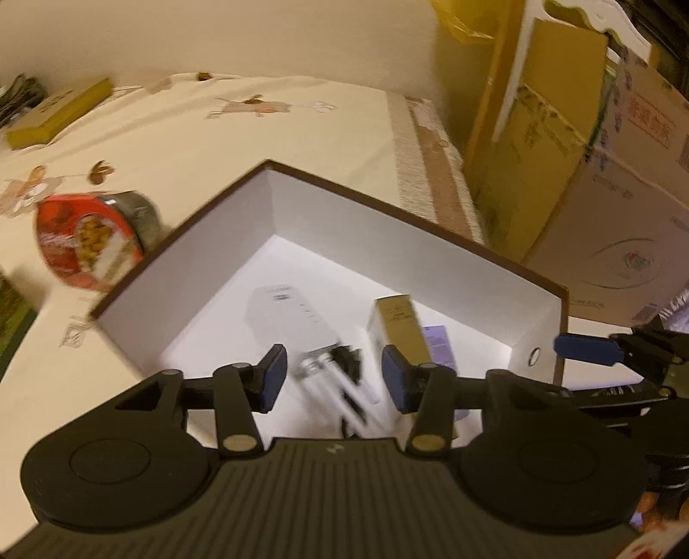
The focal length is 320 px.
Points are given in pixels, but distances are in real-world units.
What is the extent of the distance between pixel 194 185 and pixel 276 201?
0.683 ft

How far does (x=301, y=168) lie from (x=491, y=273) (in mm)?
370

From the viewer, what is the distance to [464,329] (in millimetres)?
344

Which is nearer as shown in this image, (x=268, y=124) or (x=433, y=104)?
(x=268, y=124)

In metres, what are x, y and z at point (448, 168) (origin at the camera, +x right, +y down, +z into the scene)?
(0.207, -0.191, 0.539)

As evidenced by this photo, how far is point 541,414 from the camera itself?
0.062 metres

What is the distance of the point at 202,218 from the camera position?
0.281 meters

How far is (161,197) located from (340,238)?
1.056 feet

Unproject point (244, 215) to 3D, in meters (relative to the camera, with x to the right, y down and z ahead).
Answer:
(-0.098, -0.063, 0.339)

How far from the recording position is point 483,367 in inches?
12.44

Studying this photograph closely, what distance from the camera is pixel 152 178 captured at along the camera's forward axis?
1.624 feet

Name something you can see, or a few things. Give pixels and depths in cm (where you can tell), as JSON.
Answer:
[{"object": "gold carton", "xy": [398, 323], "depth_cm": 28.0}, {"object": "black coiled cable", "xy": [346, 359]}, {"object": "purple tube", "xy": [437, 344]}, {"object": "red snack can", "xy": [92, 240], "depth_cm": 29.5}]

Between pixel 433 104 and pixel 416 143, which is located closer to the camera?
pixel 416 143

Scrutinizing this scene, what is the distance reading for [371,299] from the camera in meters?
0.365

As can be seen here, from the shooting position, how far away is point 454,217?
46.1 centimetres

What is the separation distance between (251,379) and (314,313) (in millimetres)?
202

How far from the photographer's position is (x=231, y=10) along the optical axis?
64.2 cm

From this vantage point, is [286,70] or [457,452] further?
[286,70]
